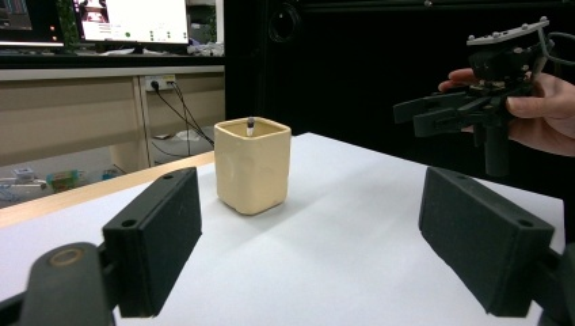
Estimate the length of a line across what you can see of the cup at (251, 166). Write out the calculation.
Physical size ~ 9.8 cm
Endpoints: (214, 166), (289, 166)
Apparent size = 289 - 214 = 75 px
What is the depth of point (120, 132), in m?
1.519
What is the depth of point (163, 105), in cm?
163.0
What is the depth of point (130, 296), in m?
0.067
